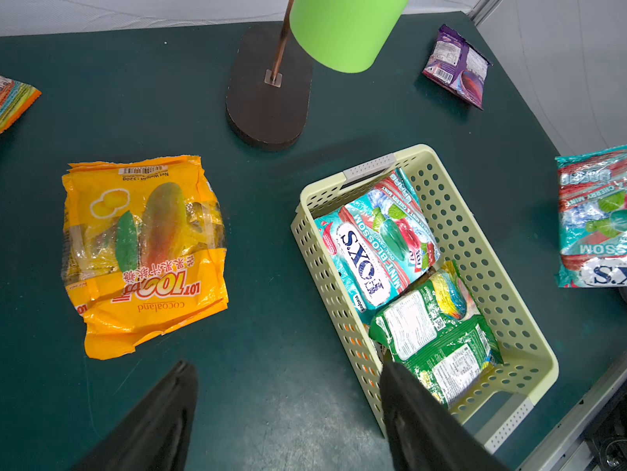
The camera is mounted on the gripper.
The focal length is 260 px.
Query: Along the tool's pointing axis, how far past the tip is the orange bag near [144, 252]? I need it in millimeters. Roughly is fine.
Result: 158 mm
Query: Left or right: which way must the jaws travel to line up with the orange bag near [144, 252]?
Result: Left
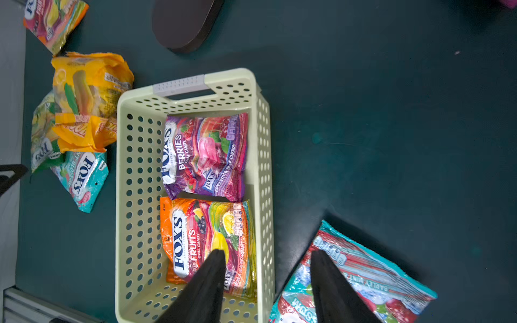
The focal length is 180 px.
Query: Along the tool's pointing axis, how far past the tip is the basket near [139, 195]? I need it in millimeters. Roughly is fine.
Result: 157 mm
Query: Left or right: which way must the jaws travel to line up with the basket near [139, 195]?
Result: Left
